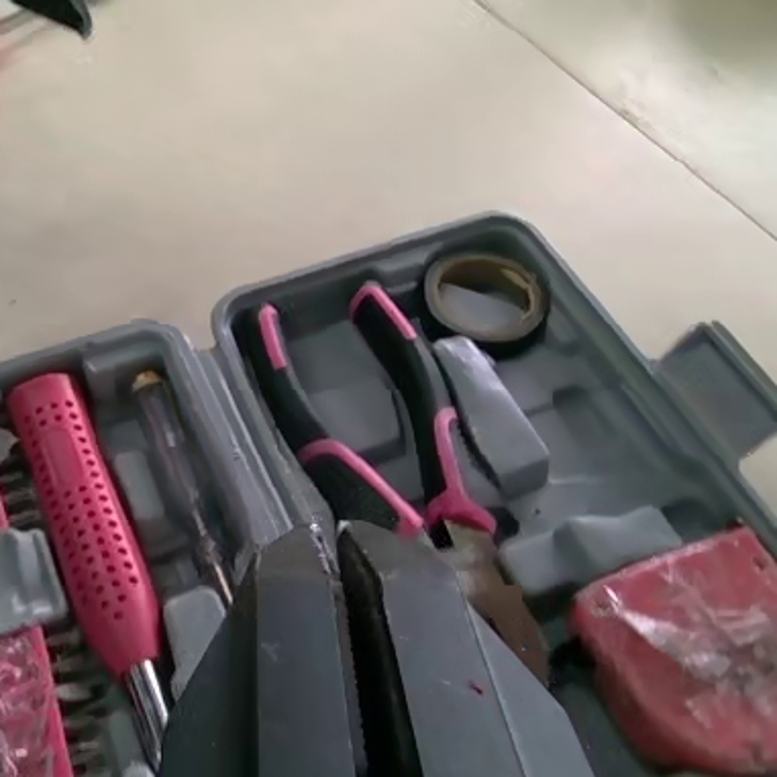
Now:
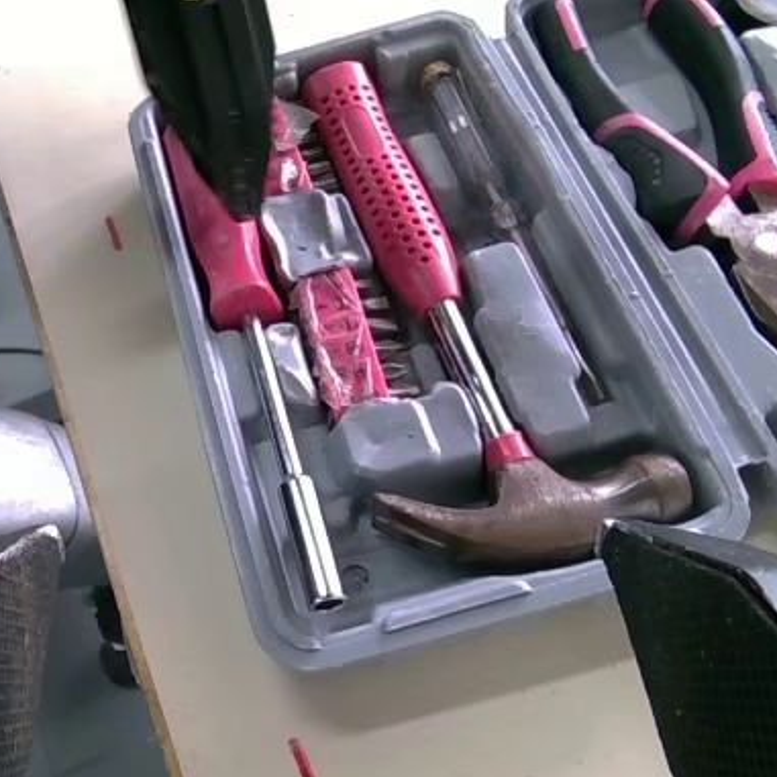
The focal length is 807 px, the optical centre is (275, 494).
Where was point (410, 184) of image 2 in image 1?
[109, 521]
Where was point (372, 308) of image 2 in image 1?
[65, 672]
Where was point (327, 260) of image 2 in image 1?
[18, 614]
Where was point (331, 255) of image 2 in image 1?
[24, 607]
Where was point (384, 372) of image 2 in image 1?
[72, 757]
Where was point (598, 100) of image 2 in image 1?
[299, 422]
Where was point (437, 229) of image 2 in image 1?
[135, 575]
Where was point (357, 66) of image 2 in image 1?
[63, 377]
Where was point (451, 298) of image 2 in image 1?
[148, 659]
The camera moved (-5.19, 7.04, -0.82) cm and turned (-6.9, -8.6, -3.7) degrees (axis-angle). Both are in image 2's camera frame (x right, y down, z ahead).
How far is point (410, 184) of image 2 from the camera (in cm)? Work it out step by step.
In image 1: (109, 521)
Lens distortion: small
Corrected for the turn = (109, 521) rotated by (6.9, 8.6, 3.7) degrees = (234, 417)
Parallax in y = 417 - 184 = 233 px
Pixels from centre = 417 - 494 = -77 px
Depth = (focal length · move down - pixels from centre · move ahead) / parallax = (807 · 7.04 - (-77) · (-0.82)) / 233 = (5681.28 - 63.14) / 233 = 5618.14 / 233 = 24.1 cm
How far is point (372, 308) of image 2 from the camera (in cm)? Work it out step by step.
In image 1: (65, 672)
Lens distortion: small
Corrected for the turn = (65, 672) rotated by (6.9, 8.6, 3.7) degrees = (186, 559)
Parallax in y = 559 - 308 = 251 px
Pixels from centre = 559 - 494 = 65 px
Depth = (focal length · move down - pixels from centre · move ahead) / parallax = (807 · 7.04 - 65 · (-0.82)) / 251 = (5681.28 - (-53.3)) / 251 = 5734.58 / 251 = 22.8 cm
